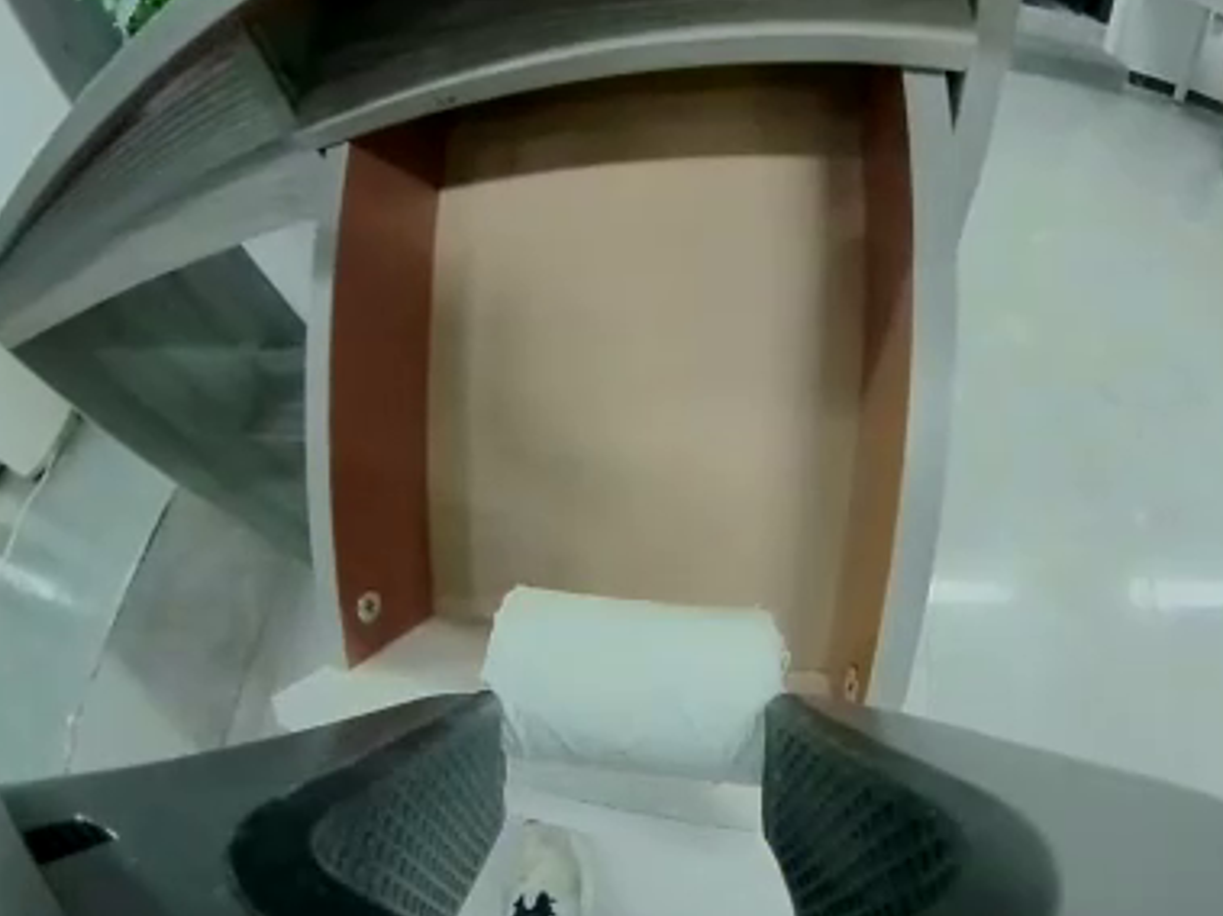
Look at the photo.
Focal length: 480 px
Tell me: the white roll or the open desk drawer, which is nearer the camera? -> the white roll
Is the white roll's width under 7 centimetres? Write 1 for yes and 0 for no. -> 1
